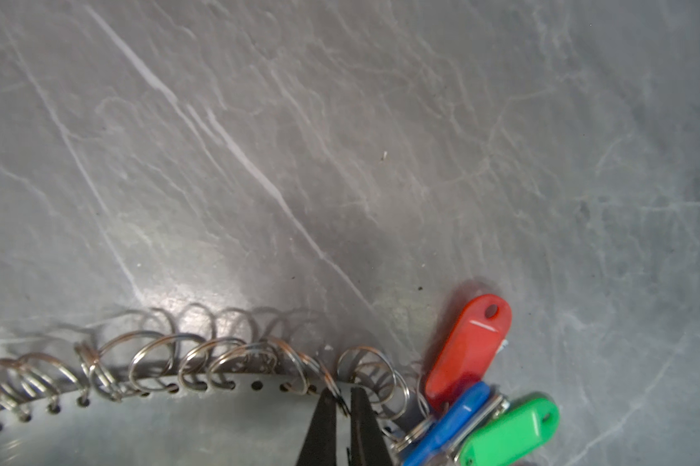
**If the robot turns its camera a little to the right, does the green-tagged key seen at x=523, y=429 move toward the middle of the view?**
yes

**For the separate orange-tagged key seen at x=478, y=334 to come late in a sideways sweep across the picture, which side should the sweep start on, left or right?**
left

